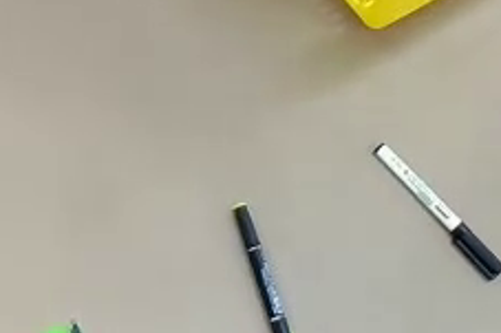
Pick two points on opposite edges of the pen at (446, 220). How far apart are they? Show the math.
True size ≈ 13.7 cm
Opposite edges: (378, 146), (496, 274)
Apparent size = √((496 - 378)² + (274 - 146)²) = 174 px
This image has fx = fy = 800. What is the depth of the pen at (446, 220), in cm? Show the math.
Depth = focal length · true size / apparent size = 800 · 13.7 / 174 = 63.0 cm
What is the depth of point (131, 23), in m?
0.621
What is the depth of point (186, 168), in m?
0.572
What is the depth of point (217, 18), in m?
0.646
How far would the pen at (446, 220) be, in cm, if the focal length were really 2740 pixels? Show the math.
Depth = focal length · true size / apparent size = 2740 · 13.7 / 174 = 215.7 cm
